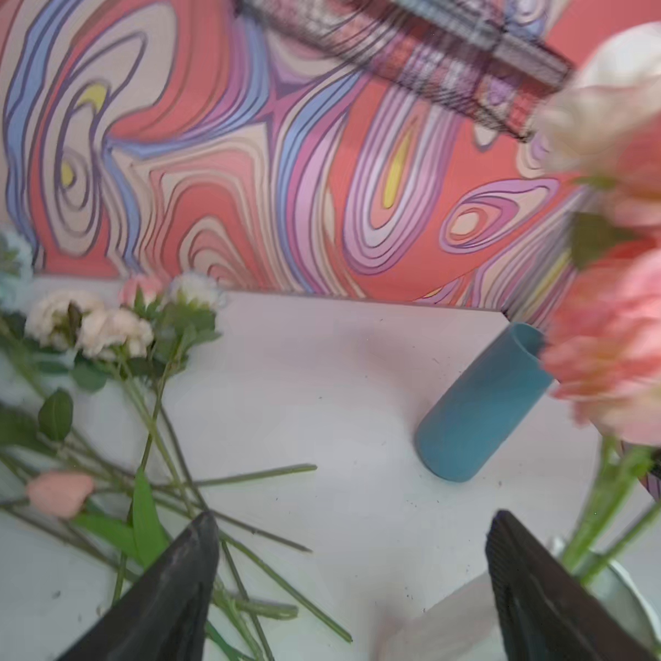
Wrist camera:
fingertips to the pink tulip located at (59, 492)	34.2cm
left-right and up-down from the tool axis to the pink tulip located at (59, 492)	25.0cm to the left, 17.3cm down
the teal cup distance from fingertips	36.6cm
